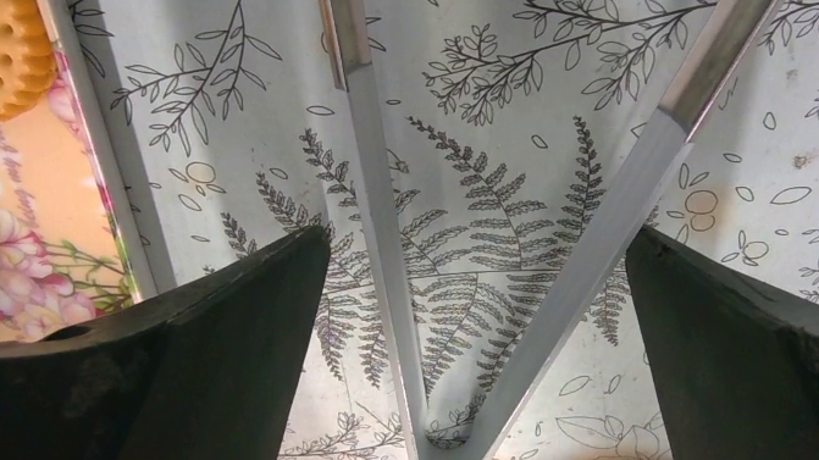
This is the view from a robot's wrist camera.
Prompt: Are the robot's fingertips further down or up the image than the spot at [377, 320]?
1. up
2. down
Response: 1

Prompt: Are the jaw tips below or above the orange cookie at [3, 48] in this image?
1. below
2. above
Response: 1

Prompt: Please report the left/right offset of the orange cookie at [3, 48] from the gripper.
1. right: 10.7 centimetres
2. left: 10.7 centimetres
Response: 2

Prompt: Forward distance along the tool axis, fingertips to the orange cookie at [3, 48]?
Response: 1.6 centimetres

